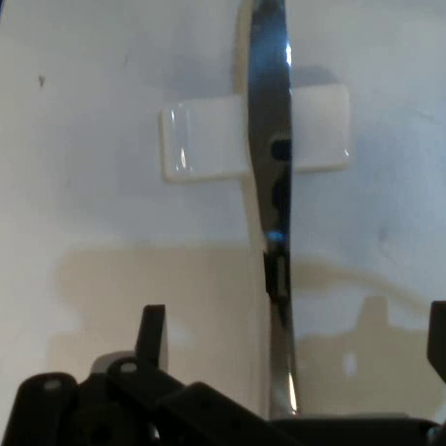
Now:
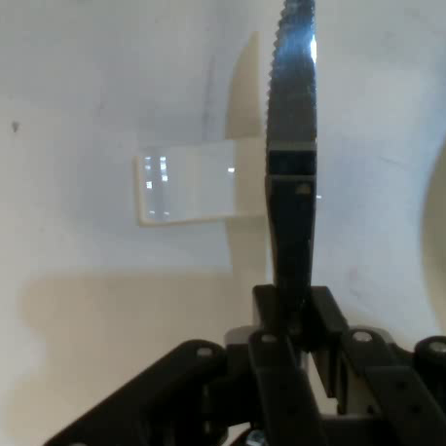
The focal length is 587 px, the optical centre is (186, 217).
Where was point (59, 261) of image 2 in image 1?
[84, 216]
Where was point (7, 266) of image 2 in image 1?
[33, 220]
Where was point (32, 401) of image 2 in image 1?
[57, 353]
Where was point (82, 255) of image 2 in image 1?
[106, 211]
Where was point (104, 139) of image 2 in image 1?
[130, 94]
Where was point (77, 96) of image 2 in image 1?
[104, 50]
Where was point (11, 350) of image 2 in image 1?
[36, 302]
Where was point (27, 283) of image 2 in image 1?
[53, 238]
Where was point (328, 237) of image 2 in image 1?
[357, 196]
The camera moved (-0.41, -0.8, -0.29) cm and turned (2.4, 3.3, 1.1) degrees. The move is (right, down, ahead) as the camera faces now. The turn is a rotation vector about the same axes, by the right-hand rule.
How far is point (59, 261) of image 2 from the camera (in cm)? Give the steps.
In image 1: (84, 216)
Lens distortion: small
Without the rotation = (84, 216) rotated by (-2.4, -3.3, -1.1) degrees = (49, 243)
Disparity in y = 243 - 261 = -18 px
Pixels from centre = 243 - 217 = 26 px
Depth = (focal length * move down - pixels from centre * move ahead) / disparity = (587 * (-0.8) - 26 * (-0.29)) / (-18) = (-469.6 - (-7.54)) / (-18) = -462.06 / (-18) = 25.7 cm
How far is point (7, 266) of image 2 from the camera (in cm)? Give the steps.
In image 1: (33, 220)
Lens distortion: small
Without the rotation = (33, 220) rotated by (-2.4, -3.3, -1.1) degrees = (-4, 248)
Disparity in y = 248 - 266 = -18 px
Pixels from centre = 248 - 217 = 31 px
Depth = (focal length * move down - pixels from centre * move ahead) / disparity = (587 * (-0.8) - 31 * (-0.29)) / (-18) = (-469.6 - (-8.99)) / (-18) = -460.61 / (-18) = 25.6 cm
